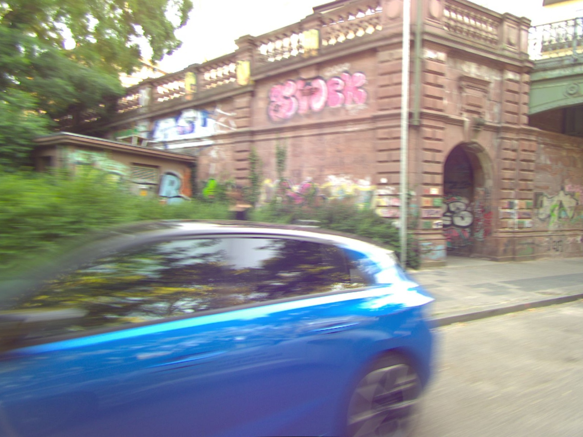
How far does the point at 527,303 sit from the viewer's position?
6.66m

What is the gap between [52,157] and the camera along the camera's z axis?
34.5 ft

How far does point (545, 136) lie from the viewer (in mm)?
12525

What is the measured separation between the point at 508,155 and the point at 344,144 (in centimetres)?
550

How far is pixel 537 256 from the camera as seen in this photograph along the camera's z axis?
12299 mm

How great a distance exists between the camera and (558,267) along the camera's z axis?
34.3 ft

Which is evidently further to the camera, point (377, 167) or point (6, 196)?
point (377, 167)

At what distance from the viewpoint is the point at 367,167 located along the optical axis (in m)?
10.6

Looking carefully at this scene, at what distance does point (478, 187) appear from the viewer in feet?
39.7

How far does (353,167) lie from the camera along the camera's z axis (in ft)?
35.6

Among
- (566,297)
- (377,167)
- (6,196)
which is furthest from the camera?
(377,167)

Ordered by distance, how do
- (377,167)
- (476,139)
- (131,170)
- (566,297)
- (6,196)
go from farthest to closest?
(131,170)
(476,139)
(377,167)
(566,297)
(6,196)

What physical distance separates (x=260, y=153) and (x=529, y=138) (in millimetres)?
9151

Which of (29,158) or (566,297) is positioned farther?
(29,158)

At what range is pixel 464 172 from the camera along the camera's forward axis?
41.5 feet

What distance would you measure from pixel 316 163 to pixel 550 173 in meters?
8.72

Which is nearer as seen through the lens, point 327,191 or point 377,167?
point 377,167

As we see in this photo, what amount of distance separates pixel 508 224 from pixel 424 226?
3801mm

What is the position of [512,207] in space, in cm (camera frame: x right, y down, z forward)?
(738, -36, 1182)

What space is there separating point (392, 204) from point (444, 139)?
101 inches

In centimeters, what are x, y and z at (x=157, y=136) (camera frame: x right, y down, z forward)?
(-549, -323, 1494)

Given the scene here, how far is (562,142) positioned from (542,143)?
122 cm

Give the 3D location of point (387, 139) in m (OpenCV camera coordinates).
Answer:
(2.72, -2.16, 10.16)
